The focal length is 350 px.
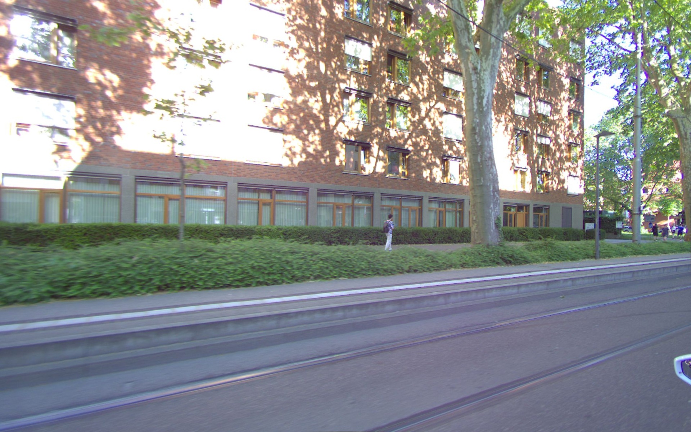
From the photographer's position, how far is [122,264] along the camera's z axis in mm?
5835

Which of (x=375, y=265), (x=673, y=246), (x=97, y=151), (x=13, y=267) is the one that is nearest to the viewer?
(x=13, y=267)

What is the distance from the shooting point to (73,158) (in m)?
14.6

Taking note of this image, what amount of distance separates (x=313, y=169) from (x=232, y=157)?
14.9 ft

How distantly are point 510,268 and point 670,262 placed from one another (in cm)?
646

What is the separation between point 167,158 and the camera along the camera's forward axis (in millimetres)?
16402

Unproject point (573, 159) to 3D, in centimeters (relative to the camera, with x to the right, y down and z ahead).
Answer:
(2202, -559, 3470)

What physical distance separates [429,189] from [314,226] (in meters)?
10.3

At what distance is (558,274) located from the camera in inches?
314

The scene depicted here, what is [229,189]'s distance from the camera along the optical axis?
1785 centimetres

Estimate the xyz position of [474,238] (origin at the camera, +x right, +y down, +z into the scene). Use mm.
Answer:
(4001, 596, 11206)

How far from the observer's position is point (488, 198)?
1089cm

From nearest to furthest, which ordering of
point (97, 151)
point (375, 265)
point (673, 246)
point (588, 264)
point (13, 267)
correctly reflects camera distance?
point (13, 267) → point (375, 265) → point (588, 264) → point (97, 151) → point (673, 246)

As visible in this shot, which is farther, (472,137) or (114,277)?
(472,137)

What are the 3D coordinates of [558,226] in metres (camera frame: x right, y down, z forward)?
(17.91, 0.62, 30.12)

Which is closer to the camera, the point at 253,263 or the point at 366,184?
the point at 253,263

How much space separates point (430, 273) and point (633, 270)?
622cm

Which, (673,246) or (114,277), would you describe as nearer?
(114,277)

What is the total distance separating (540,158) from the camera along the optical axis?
32.0 m

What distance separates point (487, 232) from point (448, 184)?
15.5 metres

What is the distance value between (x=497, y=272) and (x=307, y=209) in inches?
524

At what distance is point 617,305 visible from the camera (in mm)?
6655

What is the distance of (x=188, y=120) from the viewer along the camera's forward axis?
269 inches
